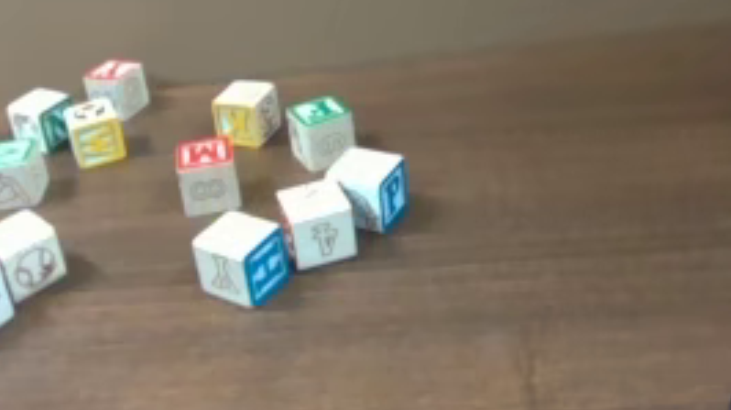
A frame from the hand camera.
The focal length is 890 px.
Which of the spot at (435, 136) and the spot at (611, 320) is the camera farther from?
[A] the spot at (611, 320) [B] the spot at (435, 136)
B
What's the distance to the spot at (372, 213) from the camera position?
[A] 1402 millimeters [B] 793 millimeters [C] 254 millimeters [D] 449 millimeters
D
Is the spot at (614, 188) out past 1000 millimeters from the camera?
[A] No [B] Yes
A
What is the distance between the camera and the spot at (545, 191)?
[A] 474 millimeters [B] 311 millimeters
A
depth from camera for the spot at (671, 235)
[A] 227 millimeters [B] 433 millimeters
B
